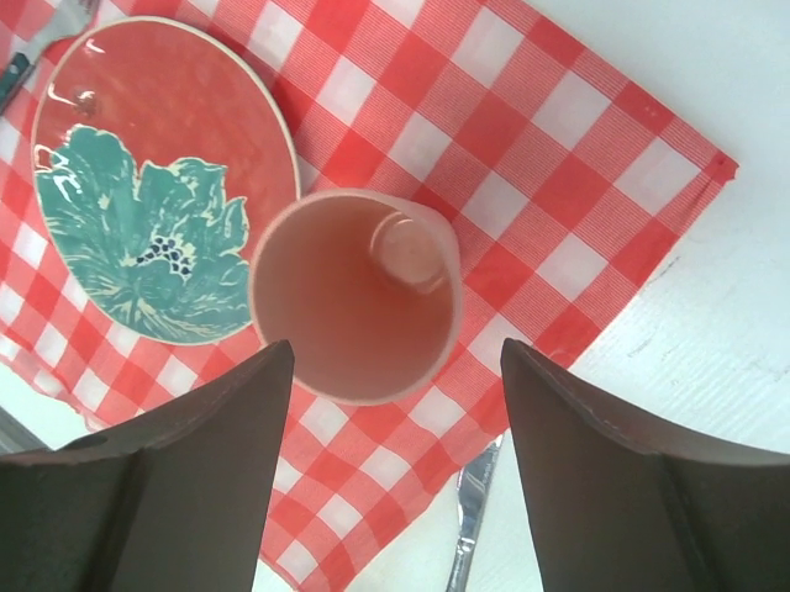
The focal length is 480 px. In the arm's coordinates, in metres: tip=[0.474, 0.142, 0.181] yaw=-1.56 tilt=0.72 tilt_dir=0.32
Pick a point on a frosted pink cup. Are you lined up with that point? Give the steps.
Frosted pink cup: pixel (354, 271)
Where the gripper would land if lowered straight down: (461, 279)
Error right in the image ≈ -0.056 m
Error up in the image ≈ 0.008 m
Image right, in the arm's axes = (cos(yaw), sin(yaw)) = (cos(-1.56), sin(-1.56)) = (0.011, -1.000)
Image up, in the arm's axes = (-sin(yaw), cos(yaw)) = (1.000, 0.011)
Move = error right · image right + error up · image up = -0.056 · (0.011, -1.000) + 0.008 · (1.000, 0.011) = (0.007, 0.056) m
Target = tip + move = (0.474, 0.142) + (0.007, 0.056) = (0.481, 0.198) m
Distance to move = √(0.007² + 0.056²) = 0.056 m
Lined up (within 0.02 m)? 0.056 ≥ 0.02, so no
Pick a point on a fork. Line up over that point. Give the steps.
Fork: pixel (72, 21)
Where the gripper would land if lowered straight down: (461, 279)
Error right in the image ≈ -0.272 m
Error up in the image ≈ 0.171 m
Image right, in the arm's axes = (cos(yaw), sin(yaw)) = (cos(-1.56), sin(-1.56)) = (0.011, -1.000)
Image up, in the arm's axes = (-sin(yaw), cos(yaw)) = (1.000, 0.011)
Move = error right · image right + error up · image up = -0.272 · (0.011, -1.000) + 0.171 · (1.000, 0.011) = (0.168, 0.274) m
Target = tip + move = (0.474, 0.142) + (0.168, 0.274) = (0.642, 0.416) m
Distance to move = √(0.168² + 0.274²) = 0.321 m
Lined up already (within 0.02 m)? 0.321 ≥ 0.02, so no
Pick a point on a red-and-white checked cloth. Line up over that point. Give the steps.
Red-and-white checked cloth: pixel (467, 107)
Where the gripper would land if lowered straight down: (461, 279)
Error right in the image ≈ 0.003 m
Error up in the image ≈ 0.100 m
Image right, in the arm's axes = (cos(yaw), sin(yaw)) = (cos(-1.56), sin(-1.56)) = (0.011, -1.000)
Image up, in the arm's axes = (-sin(yaw), cos(yaw)) = (1.000, 0.011)
Move = error right · image right + error up · image up = 0.003 · (0.011, -1.000) + 0.100 · (1.000, 0.011) = (0.100, -0.002) m
Target = tip + move = (0.474, 0.142) + (0.100, -0.002) = (0.574, 0.140) m
Distance to move = √(0.100² + (-0.002)²) = 0.100 m
Lined up already (within 0.02 m)? 0.100 ≥ 0.02, so no
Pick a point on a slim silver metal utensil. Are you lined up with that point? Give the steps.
Slim silver metal utensil: pixel (475, 475)
Where the gripper would land if lowered straight down: (461, 279)
Error right in the image ≈ 0.013 m
Error up in the image ≈ -0.139 m
Image right, in the arm's axes = (cos(yaw), sin(yaw)) = (cos(-1.56), sin(-1.56)) = (0.011, -1.000)
Image up, in the arm's axes = (-sin(yaw), cos(yaw)) = (1.000, 0.011)
Move = error right · image right + error up · image up = 0.013 · (0.011, -1.000) + (-0.139) · (1.000, 0.011) = (-0.139, -0.015) m
Target = tip + move = (0.474, 0.142) + (-0.139, -0.015) = (0.335, 0.127) m
Distance to move = √((-0.139)² + (-0.015)²) = 0.140 m
Lined up (within 0.02 m)? 0.140 ≥ 0.02, so no
